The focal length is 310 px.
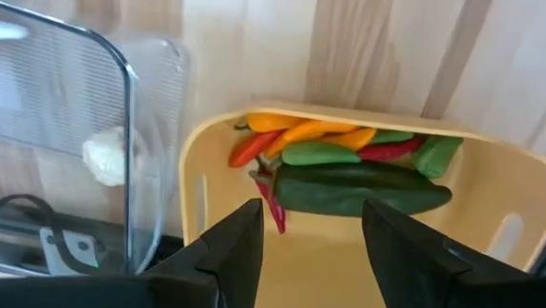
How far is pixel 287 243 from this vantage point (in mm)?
266

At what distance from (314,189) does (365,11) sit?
0.122 meters

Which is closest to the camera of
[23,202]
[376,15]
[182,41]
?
[376,15]

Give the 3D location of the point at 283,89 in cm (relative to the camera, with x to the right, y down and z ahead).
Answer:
(0.8, -4.6, 22.4)

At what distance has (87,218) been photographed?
0.303 meters

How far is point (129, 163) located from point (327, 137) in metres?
0.127

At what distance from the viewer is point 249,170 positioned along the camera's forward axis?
0.252 meters

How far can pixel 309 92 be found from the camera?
22.3cm

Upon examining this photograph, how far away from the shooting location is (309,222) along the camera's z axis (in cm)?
26.6

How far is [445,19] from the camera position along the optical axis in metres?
0.192

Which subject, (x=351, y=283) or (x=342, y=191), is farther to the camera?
(x=351, y=283)

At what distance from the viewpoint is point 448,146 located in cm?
21.2

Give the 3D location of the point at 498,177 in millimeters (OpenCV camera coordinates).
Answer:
(144, 15, 190)

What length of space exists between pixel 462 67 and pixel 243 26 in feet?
0.493

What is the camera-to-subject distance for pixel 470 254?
6.4 centimetres

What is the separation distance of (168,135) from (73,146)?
0.088 metres

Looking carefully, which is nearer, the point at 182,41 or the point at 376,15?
the point at 376,15

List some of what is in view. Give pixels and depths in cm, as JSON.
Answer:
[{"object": "yellow basket", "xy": [538, 177], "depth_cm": 15.5}]
